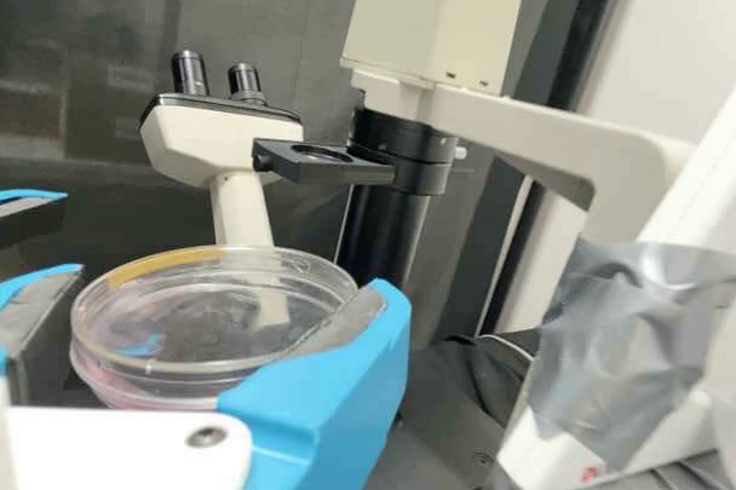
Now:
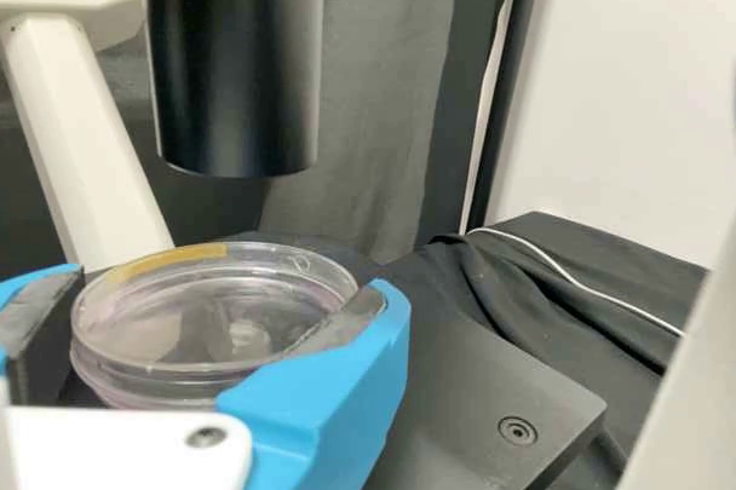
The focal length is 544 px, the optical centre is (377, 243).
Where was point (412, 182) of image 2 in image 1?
[438, 287]
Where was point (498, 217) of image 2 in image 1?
[506, 328]
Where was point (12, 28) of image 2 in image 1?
[227, 176]
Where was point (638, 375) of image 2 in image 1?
hidden
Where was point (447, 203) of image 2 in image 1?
[465, 309]
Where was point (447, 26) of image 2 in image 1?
[486, 171]
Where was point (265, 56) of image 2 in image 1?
[392, 253]
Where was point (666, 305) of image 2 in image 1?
hidden
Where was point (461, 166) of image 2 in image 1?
[482, 280]
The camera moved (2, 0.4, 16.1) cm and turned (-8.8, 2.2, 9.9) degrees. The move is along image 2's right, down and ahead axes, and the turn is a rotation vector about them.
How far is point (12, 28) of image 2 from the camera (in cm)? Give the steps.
In image 1: (227, 176)
Lens distortion: small
Corrected for the turn = (227, 176) rotated by (8.8, -2.2, -9.9) degrees = (183, 118)
Shift in x = 183 - 12 = 171 px
Pixels from centre = 183 - 377 = -194 px
Depth = (focal length × move right - pixels from centre × move ahead) / shift = (544 × 2 - (-194) × 16.1) / 171 = (1088 - (-3123.4)) / 171 = 4211.4 / 171 = 24.6 cm
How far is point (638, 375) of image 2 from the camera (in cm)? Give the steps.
In image 1: hidden, so can't triangulate
Depth ≈ 48.0 cm
